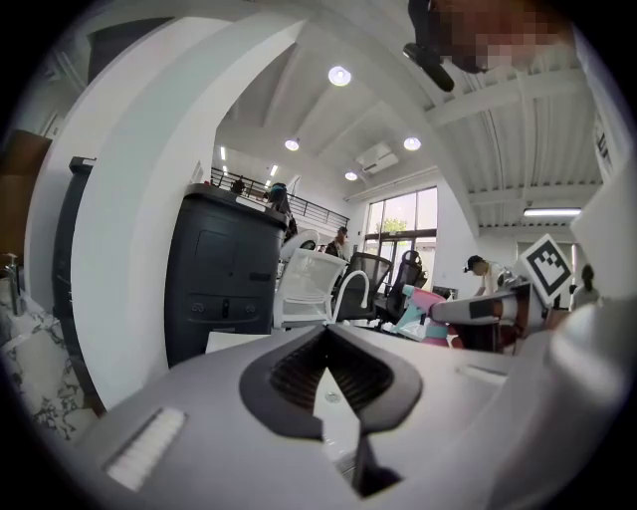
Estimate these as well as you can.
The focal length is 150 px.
Q: Which has the larger distance to the camera, point (x=265, y=120) or point (x=221, y=304)?
A: point (x=265, y=120)
Q: Which has the larger distance to the camera, point (x=401, y=222) or point (x=273, y=307)?
A: point (x=401, y=222)
Q: Which has the larger distance to the camera, point (x=364, y=167) or point (x=438, y=210)?
A: point (x=364, y=167)
Q: i need the depth for point (x=355, y=150)
I need it in meters.
A: roughly 4.75 m
Q: What's the 3D distance point (x=265, y=120) to point (x=273, y=307)? I need it in meters.
A: roughly 5.80 m
Q: What's the straight distance from point (x=438, y=210) over to point (x=355, y=150)? I need it in meters.
A: roughly 3.52 m
